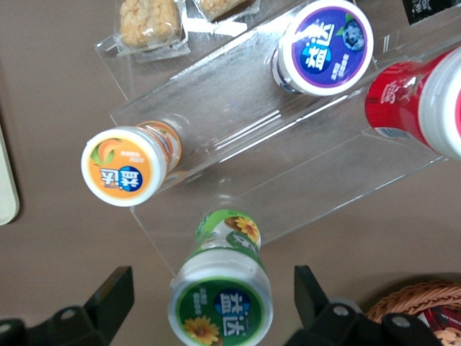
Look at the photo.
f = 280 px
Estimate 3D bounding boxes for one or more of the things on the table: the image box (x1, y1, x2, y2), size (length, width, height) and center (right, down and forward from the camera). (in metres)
white plastic object: [81, 122, 181, 207], [0.052, 0.052, 0.172], [-0.069, -0.023, 0.269] m

